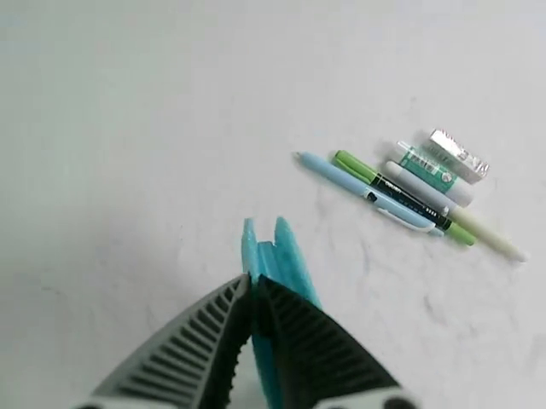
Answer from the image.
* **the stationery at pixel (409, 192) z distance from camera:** 0.35 meters
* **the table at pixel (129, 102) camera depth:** 0.36 meters
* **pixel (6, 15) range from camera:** 0.37 meters
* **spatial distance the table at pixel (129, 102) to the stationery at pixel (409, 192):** 0.27 meters
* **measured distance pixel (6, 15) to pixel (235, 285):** 0.41 meters
